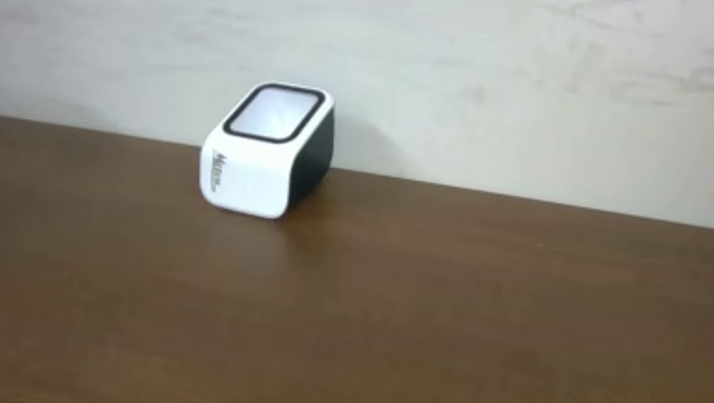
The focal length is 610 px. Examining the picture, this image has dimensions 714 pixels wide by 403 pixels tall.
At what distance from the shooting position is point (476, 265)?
486 millimetres

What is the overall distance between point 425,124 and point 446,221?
112mm

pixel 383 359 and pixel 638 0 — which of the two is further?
pixel 638 0

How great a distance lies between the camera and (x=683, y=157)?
547 mm

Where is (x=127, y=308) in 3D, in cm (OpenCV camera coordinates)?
(-15.5, 7.4, 42.1)

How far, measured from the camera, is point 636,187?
0.571 m

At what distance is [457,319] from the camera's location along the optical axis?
417 millimetres

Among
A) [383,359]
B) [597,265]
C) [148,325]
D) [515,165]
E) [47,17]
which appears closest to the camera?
[383,359]

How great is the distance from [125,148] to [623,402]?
1.876 ft

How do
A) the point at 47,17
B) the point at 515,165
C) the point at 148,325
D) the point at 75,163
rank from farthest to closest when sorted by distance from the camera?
the point at 47,17 > the point at 75,163 > the point at 515,165 > the point at 148,325

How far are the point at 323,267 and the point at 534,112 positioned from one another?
259 millimetres

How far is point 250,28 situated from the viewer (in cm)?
63.7

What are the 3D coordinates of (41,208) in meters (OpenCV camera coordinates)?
(-0.275, 0.007, 0.556)

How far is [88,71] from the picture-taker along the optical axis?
71.8cm

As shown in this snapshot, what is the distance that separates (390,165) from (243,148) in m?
0.170

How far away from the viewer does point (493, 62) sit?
1.876 ft

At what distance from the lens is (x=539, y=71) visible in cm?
56.1

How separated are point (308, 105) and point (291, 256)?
0.161 metres

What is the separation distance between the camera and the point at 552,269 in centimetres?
48.3

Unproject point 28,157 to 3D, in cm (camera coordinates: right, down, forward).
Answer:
(-33.6, -4.4, 65.8)

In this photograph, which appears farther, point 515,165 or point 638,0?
point 515,165

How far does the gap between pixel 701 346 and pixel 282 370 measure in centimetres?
28.7

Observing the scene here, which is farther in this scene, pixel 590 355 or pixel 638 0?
pixel 638 0
